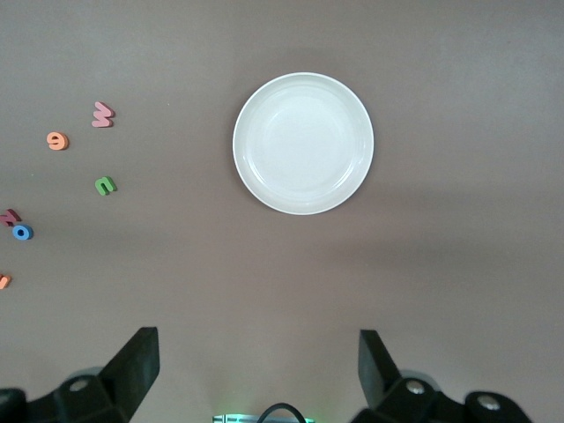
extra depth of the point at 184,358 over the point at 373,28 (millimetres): 155
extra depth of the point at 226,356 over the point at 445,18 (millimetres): 156
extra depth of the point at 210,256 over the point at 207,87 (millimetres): 75
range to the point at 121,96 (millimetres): 483
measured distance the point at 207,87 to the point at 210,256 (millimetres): 260
